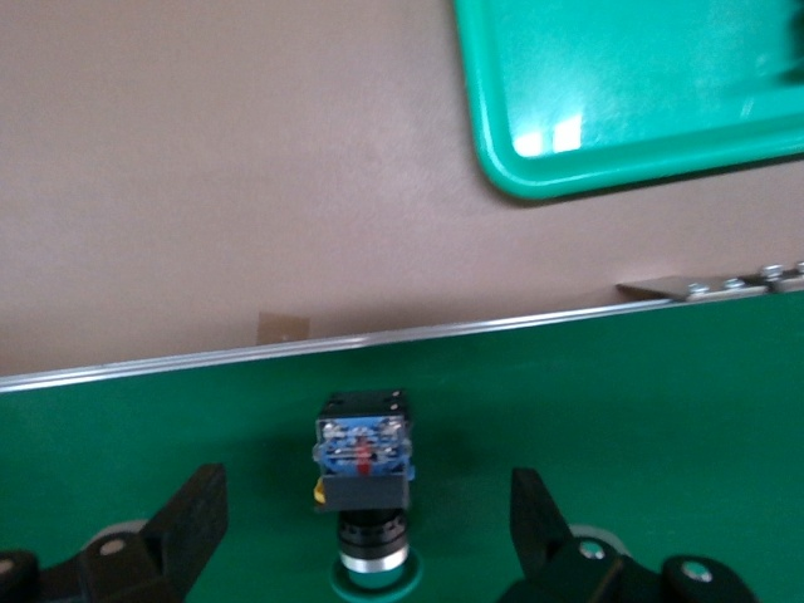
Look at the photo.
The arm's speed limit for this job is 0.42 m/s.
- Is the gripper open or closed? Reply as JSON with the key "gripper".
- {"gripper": "open"}
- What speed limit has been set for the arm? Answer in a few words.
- 0.42 m/s
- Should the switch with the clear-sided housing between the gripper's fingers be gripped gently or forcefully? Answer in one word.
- Gently
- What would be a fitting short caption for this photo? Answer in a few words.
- Gripper above a push-button switch
